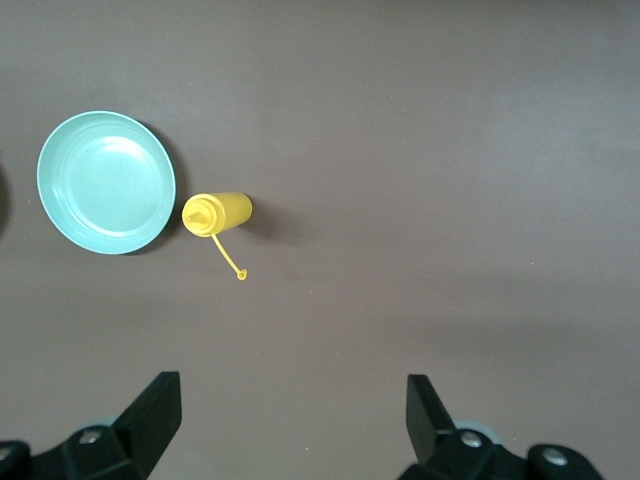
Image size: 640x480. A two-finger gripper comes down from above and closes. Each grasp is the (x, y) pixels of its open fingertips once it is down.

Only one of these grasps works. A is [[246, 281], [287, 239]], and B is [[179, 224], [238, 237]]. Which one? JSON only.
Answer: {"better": "B", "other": "off_balance"}

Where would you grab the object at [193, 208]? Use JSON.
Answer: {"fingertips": [[173, 212], [245, 222]]}

